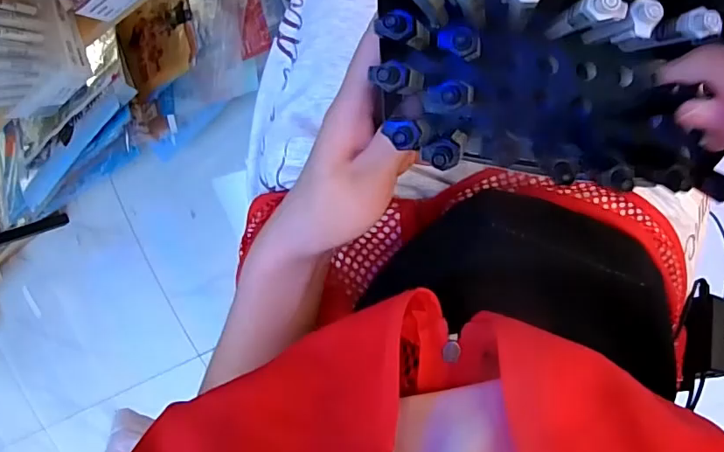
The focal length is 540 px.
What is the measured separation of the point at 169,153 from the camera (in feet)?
3.383

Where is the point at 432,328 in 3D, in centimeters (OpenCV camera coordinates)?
(3.5, 5.2, 26.8)

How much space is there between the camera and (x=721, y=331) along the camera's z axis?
404 millimetres

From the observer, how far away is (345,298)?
1.252ft

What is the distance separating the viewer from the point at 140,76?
951 mm

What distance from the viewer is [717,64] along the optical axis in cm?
12.0

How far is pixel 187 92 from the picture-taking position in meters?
0.954

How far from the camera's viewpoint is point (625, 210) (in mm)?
387

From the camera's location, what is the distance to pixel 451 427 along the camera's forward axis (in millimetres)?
227

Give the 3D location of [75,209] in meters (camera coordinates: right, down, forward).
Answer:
(-0.678, -0.030, 1.131)

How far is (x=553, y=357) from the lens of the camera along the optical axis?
9.32 inches
